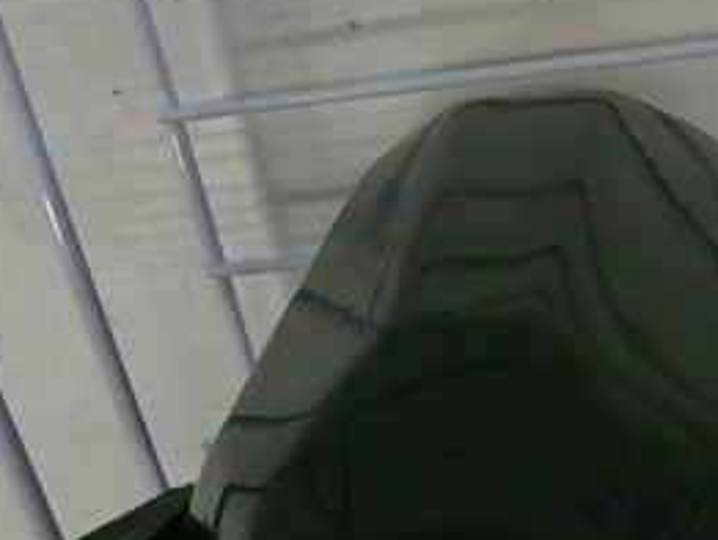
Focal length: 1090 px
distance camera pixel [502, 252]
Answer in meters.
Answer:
0.137 meters
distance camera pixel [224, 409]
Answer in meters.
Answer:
0.245 meters
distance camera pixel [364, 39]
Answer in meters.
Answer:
0.204 meters
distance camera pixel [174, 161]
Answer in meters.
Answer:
0.222 meters
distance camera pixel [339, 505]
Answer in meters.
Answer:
0.105 meters
